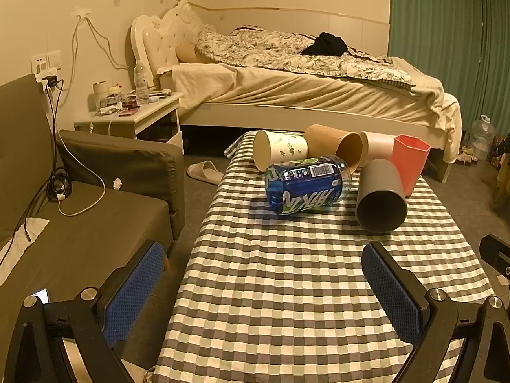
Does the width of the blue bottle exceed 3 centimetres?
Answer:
yes
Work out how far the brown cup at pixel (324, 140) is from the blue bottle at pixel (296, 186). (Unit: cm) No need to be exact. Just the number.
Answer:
14
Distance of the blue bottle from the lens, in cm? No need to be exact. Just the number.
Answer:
29
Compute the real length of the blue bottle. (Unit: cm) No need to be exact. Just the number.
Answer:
12
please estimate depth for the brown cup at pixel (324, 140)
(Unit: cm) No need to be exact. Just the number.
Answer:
40
